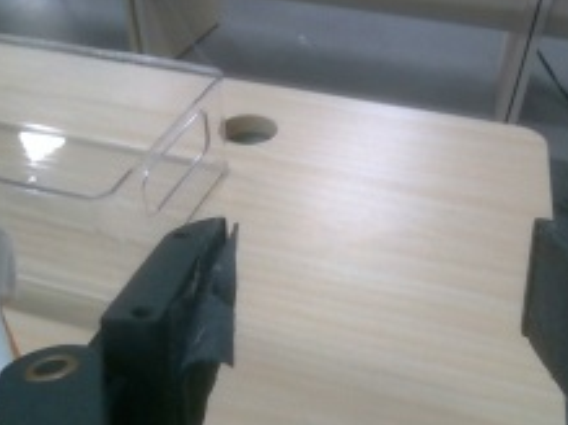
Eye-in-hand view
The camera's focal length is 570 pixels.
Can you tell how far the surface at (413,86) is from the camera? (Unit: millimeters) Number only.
1920
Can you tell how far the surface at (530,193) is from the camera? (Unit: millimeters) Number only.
419
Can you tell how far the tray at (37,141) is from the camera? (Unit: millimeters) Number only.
478
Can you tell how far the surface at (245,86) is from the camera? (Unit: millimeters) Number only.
552
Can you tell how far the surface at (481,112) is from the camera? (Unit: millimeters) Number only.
1792
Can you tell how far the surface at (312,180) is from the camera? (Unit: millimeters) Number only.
433
